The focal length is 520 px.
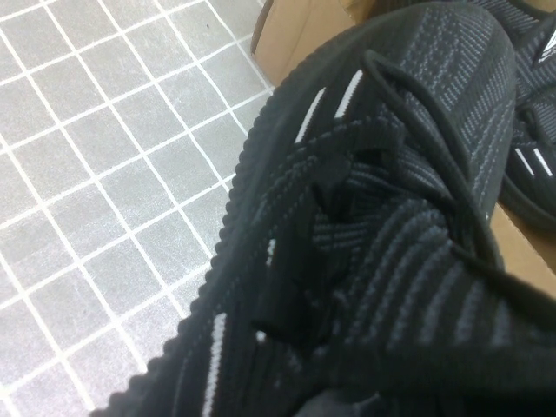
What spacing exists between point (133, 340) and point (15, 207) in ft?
0.400

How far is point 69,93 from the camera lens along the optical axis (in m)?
0.392

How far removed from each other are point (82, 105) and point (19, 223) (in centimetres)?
9.8

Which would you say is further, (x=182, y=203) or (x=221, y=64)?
(x=221, y=64)

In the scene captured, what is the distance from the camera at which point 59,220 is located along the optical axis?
0.364 meters

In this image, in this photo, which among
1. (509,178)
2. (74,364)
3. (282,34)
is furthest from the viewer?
(509,178)

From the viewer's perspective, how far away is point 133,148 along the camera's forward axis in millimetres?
391

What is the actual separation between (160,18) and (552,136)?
0.322 metres

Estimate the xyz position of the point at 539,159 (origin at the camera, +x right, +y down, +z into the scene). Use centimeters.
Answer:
(20.7, -4.2, 40.6)

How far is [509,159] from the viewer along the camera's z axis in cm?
41.4

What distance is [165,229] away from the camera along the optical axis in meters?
0.378

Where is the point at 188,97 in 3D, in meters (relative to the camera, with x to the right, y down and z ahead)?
(-0.064, -0.092, 0.413)

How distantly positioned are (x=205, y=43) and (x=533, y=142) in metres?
0.269

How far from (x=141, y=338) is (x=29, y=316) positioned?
0.072 meters

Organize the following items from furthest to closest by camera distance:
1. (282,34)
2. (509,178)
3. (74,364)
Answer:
(509,178)
(282,34)
(74,364)

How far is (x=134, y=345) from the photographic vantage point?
1.152 feet

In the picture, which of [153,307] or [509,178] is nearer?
[153,307]

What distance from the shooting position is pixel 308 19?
0.344 m

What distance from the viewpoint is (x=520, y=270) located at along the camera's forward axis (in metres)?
0.313

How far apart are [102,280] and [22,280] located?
0.165 ft

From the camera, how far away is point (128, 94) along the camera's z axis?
0.402 m

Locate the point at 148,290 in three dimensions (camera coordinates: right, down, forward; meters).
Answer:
(-0.084, 0.053, 0.363)

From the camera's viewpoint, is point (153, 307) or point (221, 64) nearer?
point (153, 307)
